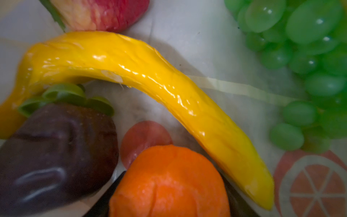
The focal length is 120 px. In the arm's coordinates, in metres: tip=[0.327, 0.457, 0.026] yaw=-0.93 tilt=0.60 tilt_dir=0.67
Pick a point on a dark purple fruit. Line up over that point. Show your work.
Dark purple fruit: pixel (56, 146)
Going straight down, the gripper lands at: (171, 177)
Offset right in the image ≈ -0.048 m
Offset up in the image ≈ 0.029 m
Image right, in the arm's axes = (cos(yaw), sin(yaw)) = (cos(-0.93), sin(-0.93)) = (0.598, -0.802)
Image up, in the arm's axes = (-sin(yaw), cos(yaw)) = (0.802, 0.598)
Move = offset right × image right + offset up × image up = -0.048 × (0.598, -0.802) + 0.029 × (0.802, 0.598) = (-0.005, 0.056) m
Goal = tip + move = (0.327, 0.457) + (-0.005, 0.056) = (0.322, 0.513) m
Length of the move = √((-0.005)² + 0.056²) = 0.056 m
Lined up already (within 0.02 m)? 0.056 ≥ 0.02, so no
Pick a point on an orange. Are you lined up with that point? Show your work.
Orange: pixel (169, 180)
Going straight down, the gripper lands at: (171, 177)
Offset right in the image ≈ -0.001 m
Offset up in the image ≈ 0.013 m (measured parallel to the ground, though from here the point appears below the landing spot)
Image right, in the arm's axes = (cos(yaw), sin(yaw)) = (cos(-0.93), sin(-0.93)) = (0.598, -0.802)
Image up, in the arm's axes = (-sin(yaw), cos(yaw)) = (0.802, 0.598)
Move = offset right × image right + offset up × image up = -0.001 × (0.598, -0.802) + 0.013 × (0.802, 0.598) = (0.010, 0.009) m
Goal = tip + move = (0.327, 0.457) + (0.010, 0.009) = (0.337, 0.466) m
Length of the move = √(0.010² + 0.009²) = 0.013 m
Lined up (within 0.02 m)? 0.013 < 0.02, so yes
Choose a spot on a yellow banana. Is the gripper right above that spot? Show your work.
Yellow banana: pixel (150, 80)
Going straight down, the gripper lands at: (171, 177)
Offset right in the image ≈ -0.013 m
Offset up in the image ≈ 0.062 m
Image right, in the arm's axes = (cos(yaw), sin(yaw)) = (cos(-0.93), sin(-0.93)) = (0.598, -0.802)
Image up, in the arm's axes = (-sin(yaw), cos(yaw)) = (0.802, 0.598)
Move = offset right × image right + offset up × image up = -0.013 × (0.598, -0.802) + 0.062 × (0.802, 0.598) = (0.042, 0.048) m
Goal = tip + move = (0.327, 0.457) + (0.042, 0.048) = (0.369, 0.505) m
Length of the move = √(0.042² + 0.048²) = 0.064 m
Lined up (within 0.02 m)? 0.064 ≥ 0.02, so no
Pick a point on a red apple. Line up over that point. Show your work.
Red apple: pixel (101, 13)
Going straight down, the gripper lands at: (171, 177)
Offset right in the image ≈ -0.046 m
Offset up in the image ≈ 0.103 m
Image right, in the arm's axes = (cos(yaw), sin(yaw)) = (cos(-0.93), sin(-0.93)) = (0.598, -0.802)
Image up, in the arm's axes = (-sin(yaw), cos(yaw)) = (0.802, 0.598)
Move = offset right × image right + offset up × image up = -0.046 × (0.598, -0.802) + 0.103 × (0.802, 0.598) = (0.055, 0.098) m
Goal = tip + move = (0.327, 0.457) + (0.055, 0.098) = (0.382, 0.555) m
Length of the move = √(0.055² + 0.098²) = 0.112 m
Lined up already (within 0.02 m)? 0.112 ≥ 0.02, so no
